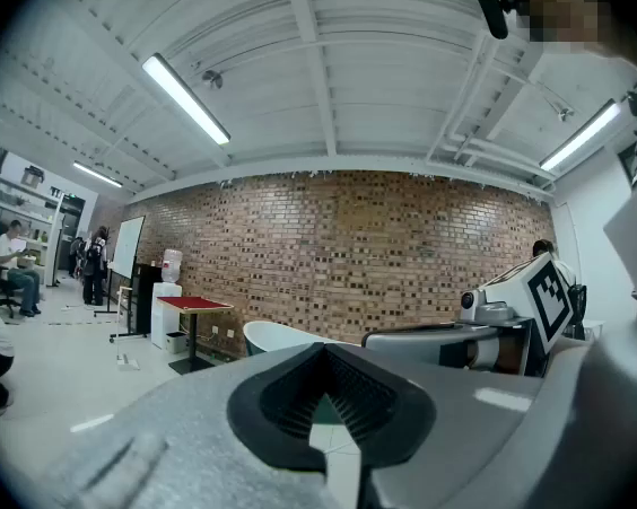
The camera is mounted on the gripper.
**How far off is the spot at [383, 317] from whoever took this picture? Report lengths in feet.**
5.0

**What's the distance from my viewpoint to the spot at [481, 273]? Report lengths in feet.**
4.6

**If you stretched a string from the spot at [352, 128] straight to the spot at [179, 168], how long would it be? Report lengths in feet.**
10.3

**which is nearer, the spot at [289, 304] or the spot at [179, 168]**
spot at [289, 304]

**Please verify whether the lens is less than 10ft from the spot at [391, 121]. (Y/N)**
Y.

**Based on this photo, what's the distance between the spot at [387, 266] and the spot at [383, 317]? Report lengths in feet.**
1.6

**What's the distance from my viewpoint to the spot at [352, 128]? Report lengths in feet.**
5.7

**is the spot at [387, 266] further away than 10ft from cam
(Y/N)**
N.

